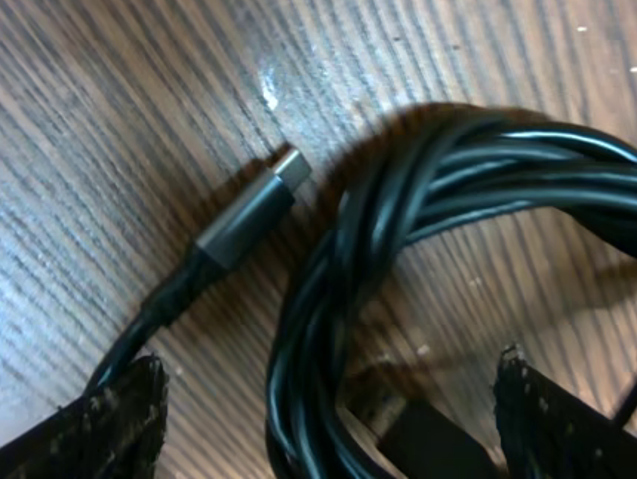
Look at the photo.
In the wrist-mounted camera's frame, is an up or a down shift needed to point at the small plug at (245, 212)? Answer: Up.
depth from camera for the small plug at (245, 212) Answer: 100 mm.
The small plug at (245, 212): left or right of the hand? Answer: Left.
